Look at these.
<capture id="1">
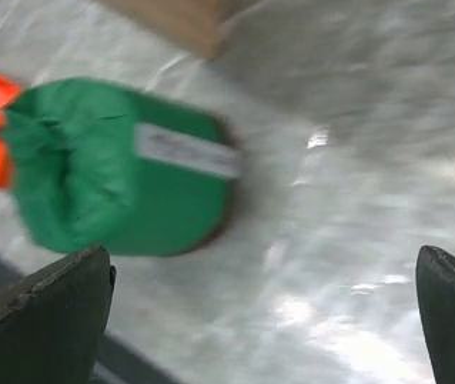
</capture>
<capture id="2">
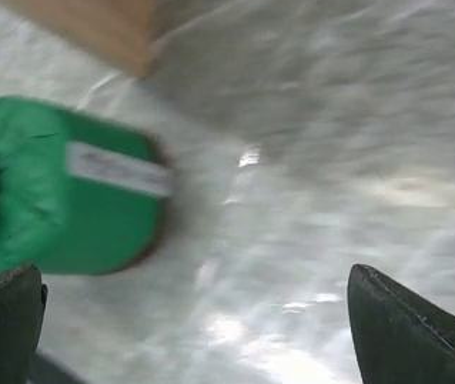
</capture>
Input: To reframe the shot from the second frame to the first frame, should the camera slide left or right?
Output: left
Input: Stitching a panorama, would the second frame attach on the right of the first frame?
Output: yes
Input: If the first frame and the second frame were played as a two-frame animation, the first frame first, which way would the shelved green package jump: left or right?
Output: left
